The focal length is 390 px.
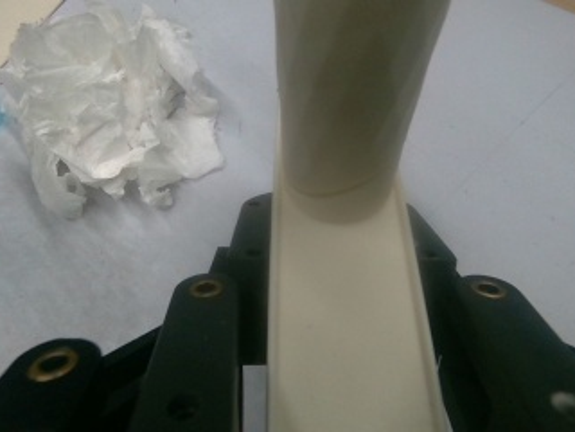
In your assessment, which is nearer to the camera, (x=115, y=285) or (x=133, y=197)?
(x=115, y=285)

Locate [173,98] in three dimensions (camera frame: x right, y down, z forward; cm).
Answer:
(-6.5, -6.7, 22.3)

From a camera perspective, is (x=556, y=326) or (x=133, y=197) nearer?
(x=556, y=326)

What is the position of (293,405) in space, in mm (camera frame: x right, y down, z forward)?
(1, 30, 62)

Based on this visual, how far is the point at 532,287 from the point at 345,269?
130 millimetres

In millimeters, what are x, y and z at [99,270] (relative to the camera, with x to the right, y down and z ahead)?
(-80, 23, 166)

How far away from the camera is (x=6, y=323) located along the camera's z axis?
0.15m

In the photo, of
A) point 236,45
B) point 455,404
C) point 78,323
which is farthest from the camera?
point 236,45

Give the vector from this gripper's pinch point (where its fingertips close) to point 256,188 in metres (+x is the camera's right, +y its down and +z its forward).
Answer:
(-0.026, -0.020, 0.082)

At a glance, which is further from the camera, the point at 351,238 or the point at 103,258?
the point at 103,258

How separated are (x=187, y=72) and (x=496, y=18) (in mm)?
245

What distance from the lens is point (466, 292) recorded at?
7.0 centimetres

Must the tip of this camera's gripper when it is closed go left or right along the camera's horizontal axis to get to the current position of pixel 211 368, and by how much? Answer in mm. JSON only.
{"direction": "left", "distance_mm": 21}

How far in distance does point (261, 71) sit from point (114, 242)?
0.462 feet

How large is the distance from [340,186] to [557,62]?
0.869ft

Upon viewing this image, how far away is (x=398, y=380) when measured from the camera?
0.06 m

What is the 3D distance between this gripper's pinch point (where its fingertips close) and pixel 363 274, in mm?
34

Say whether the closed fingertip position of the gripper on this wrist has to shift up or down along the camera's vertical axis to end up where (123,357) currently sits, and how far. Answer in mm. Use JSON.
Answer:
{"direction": "down", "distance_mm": 17}

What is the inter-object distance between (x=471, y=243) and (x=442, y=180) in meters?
0.04

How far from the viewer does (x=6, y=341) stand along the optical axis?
5.86 inches

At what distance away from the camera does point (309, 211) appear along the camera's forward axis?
92 mm

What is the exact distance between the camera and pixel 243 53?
0.851ft

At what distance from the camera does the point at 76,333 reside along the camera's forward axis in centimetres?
15.1

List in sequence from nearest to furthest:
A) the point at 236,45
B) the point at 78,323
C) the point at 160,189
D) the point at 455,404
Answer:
the point at 455,404 < the point at 78,323 < the point at 160,189 < the point at 236,45

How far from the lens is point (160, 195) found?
18.3 cm

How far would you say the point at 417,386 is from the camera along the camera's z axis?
63mm

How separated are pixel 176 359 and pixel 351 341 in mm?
30
